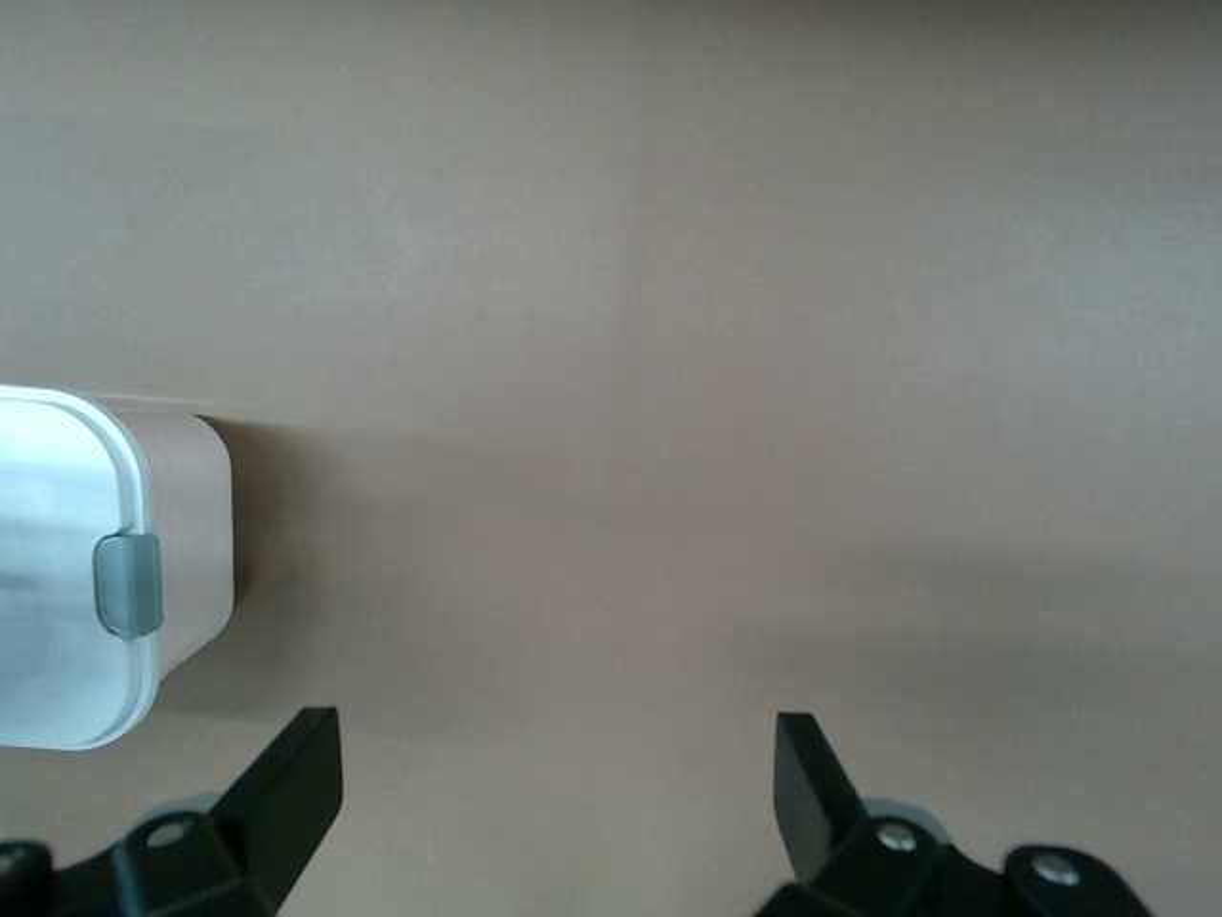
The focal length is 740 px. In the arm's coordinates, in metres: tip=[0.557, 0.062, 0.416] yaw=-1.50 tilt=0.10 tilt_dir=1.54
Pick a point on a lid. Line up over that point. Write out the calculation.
Lid: pixel (79, 545)
Spot straight below the gripper: (648, 481)
Gap right in the picture: about -0.344 m
Gap up in the picture: about -0.019 m
Picture right, in the arm's axes = (cos(yaw), sin(yaw)) = (cos(-1.50), sin(-1.50)) = (0.071, -0.997)
Picture up, in the arm's axes = (-sin(yaw), cos(yaw)) = (0.997, 0.071)
Move = gap right * picture right + gap up * picture up = -0.344 * (0.071, -0.997) + (-0.019) * (0.997, 0.071) = (-0.043, 0.342) m
Target = tip + move = (0.557, 0.062) + (-0.043, 0.342) = (0.514, 0.404) m
Length of the move = sqrt((-0.043)^2 + 0.342^2) = 0.345 m
Lined up before the move (within 0.02 m)? 0.345 >= 0.02, so no
